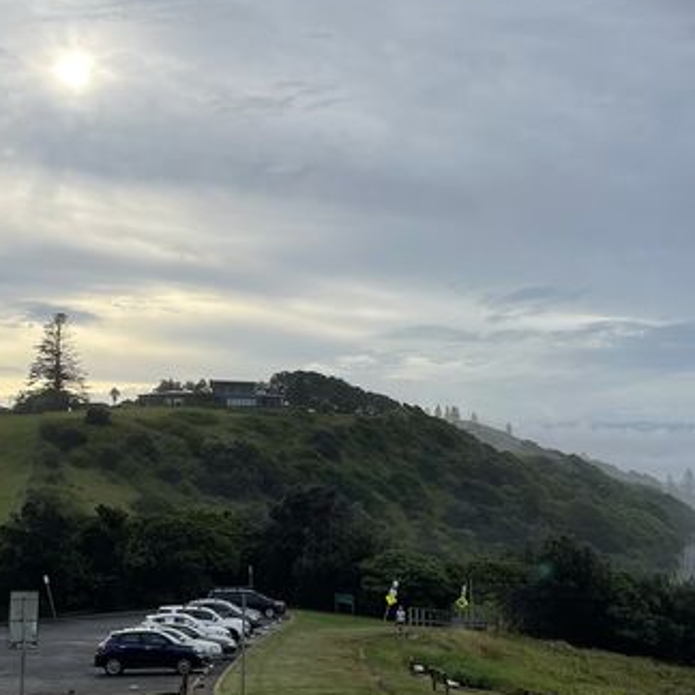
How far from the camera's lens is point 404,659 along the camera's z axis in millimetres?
45777

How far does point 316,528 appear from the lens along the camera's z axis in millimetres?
75298

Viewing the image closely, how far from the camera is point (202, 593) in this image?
7102 centimetres

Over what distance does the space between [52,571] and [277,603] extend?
1344cm

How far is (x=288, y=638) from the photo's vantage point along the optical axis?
51.3 meters

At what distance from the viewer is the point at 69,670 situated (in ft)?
131

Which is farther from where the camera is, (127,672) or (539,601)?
(539,601)

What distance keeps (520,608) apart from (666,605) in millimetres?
9357

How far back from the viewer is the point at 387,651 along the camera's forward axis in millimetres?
47737

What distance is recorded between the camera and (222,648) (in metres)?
44.0

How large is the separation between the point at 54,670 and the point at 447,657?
54.6 ft

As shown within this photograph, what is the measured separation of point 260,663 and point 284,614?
82.6ft

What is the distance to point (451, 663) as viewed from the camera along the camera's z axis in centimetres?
4628

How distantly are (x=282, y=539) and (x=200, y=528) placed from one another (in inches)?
232

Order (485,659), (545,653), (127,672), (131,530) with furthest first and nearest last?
(131,530)
(545,653)
(485,659)
(127,672)

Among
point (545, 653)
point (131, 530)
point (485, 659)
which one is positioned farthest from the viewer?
point (131, 530)

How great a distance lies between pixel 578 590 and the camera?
243 ft

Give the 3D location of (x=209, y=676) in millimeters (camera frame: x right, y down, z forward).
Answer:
(-4533, 10806, 37416)

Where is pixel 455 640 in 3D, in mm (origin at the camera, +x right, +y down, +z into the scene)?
(5118, 13974, 54655)

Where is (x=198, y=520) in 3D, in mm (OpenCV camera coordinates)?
(-9828, 11466, 75011)

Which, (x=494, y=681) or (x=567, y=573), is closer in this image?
(x=494, y=681)

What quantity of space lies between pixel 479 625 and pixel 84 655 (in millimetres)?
30128
